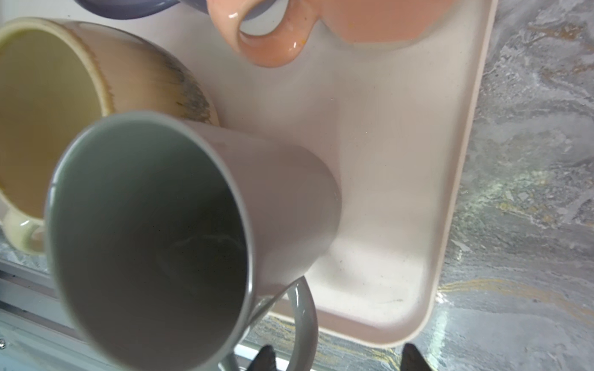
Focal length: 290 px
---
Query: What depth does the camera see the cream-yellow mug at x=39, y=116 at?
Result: 174 mm
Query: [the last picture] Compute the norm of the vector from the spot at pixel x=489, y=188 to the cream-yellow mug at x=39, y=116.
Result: 250 mm
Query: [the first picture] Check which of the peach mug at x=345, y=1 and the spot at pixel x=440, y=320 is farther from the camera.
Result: the spot at pixel x=440, y=320
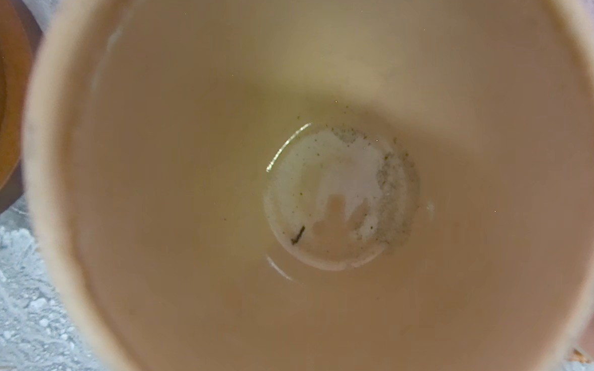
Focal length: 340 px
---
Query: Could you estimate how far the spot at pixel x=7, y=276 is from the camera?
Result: 152 mm
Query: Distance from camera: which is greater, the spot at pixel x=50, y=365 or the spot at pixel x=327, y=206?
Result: the spot at pixel x=50, y=365
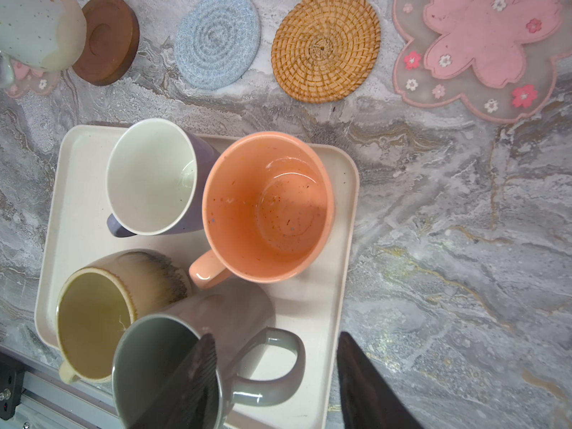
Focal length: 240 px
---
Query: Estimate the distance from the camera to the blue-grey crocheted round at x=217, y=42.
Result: 265 mm
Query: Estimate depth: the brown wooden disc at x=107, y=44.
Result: 297 mm
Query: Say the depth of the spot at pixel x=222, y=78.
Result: 263 mm
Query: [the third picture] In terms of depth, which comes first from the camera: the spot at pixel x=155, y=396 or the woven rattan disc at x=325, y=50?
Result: the spot at pixel x=155, y=396
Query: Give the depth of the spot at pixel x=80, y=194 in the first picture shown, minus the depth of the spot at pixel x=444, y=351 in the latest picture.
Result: -101 mm
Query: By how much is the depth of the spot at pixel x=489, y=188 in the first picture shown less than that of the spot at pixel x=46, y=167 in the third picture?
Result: 172 mm
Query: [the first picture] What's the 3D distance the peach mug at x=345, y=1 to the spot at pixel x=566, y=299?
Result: 188 mm
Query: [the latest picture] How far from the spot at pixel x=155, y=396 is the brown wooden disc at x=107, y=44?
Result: 378 mm
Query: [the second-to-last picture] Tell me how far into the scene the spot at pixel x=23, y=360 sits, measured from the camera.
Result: 149 mm
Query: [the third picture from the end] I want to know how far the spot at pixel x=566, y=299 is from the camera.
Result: 144 mm
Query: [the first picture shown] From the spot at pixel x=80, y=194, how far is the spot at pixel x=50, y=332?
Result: 271 mm
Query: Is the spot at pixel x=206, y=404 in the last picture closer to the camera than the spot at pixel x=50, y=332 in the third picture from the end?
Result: yes
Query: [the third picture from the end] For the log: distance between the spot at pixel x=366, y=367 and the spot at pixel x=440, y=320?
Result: 60 mm
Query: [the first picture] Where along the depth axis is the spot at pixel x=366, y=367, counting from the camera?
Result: 190 mm
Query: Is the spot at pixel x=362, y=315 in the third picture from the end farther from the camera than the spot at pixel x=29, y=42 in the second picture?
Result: yes
